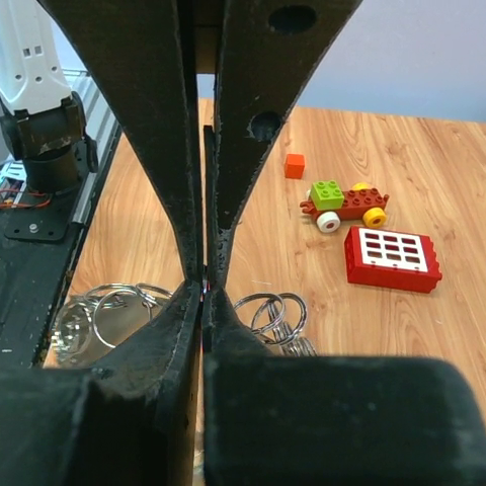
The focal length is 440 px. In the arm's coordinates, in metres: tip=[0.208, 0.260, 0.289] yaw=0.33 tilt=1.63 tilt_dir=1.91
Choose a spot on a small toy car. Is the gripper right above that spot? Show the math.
Small toy car: at (343, 203)
Spot straight below the gripper: (204, 293)
Offset right in the image: about 0.181 m
Offset up in the image: about 0.326 m
Image right, in the arm's axes = (cos(yaw), sin(yaw)) = (cos(0.33), sin(0.33)) = (0.946, 0.324)
Image up, in the arm's axes = (-sin(yaw), cos(yaw)) = (-0.324, 0.946)
Move = offset right * image right + offset up * image up = 0.181 * (0.946, 0.324) + 0.326 * (-0.324, 0.946) = (0.066, 0.367) m
New position = tip + move = (0.208, 0.260) + (0.066, 0.367) = (0.274, 0.627) m
Distance to move = sqrt(0.066^2 + 0.367^2) = 0.373 m
Lined up (within 0.02 m)? 0.373 >= 0.02, so no
